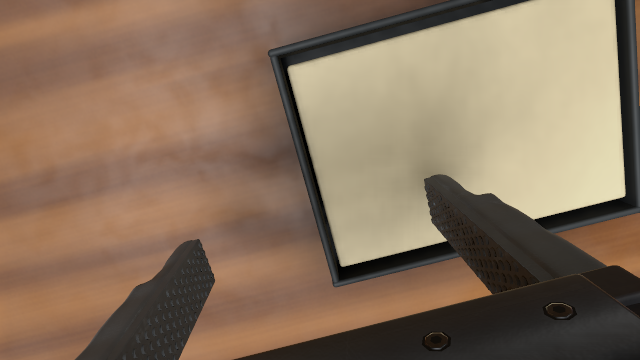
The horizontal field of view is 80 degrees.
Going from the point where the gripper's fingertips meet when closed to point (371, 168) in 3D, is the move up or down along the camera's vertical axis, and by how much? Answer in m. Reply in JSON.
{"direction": "up", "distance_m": 0.031}

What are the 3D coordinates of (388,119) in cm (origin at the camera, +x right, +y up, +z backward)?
(3.6, 3.2, -19.9)

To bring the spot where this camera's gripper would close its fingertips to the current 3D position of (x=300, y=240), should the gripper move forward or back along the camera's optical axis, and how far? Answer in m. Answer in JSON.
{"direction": "forward", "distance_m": 0.054}

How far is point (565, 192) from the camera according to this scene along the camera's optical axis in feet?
0.694

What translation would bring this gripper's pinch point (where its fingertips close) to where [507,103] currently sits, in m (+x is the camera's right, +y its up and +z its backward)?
(0.100, 0.065, -0.014)

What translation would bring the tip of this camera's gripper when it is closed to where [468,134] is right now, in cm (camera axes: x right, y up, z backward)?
(8.1, 4.9, -1.8)

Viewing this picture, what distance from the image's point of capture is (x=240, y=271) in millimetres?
243

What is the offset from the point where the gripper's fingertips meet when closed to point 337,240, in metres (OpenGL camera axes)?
(0.012, -0.010, -0.031)

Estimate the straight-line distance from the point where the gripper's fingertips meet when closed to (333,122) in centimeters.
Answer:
5.7

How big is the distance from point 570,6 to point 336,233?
0.165 m

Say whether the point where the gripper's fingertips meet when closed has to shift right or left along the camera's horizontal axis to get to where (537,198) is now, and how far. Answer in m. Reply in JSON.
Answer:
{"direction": "right", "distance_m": 0.123}

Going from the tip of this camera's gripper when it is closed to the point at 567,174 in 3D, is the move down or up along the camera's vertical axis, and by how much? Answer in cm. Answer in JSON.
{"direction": "up", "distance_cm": 2.8}

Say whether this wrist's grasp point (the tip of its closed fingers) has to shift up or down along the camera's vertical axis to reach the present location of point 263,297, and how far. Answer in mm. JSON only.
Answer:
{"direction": "down", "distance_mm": 52}

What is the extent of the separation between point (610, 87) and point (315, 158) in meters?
0.158

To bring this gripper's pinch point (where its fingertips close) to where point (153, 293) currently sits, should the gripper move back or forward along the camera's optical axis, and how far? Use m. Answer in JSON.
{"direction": "back", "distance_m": 0.047}

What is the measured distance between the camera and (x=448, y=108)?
0.650 ft

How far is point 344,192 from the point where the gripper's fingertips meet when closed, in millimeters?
34

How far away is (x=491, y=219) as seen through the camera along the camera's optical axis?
0.120 meters

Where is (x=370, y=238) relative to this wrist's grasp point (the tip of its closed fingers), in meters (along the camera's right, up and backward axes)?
(0.030, -0.008, -0.031)

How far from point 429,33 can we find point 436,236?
0.109 meters
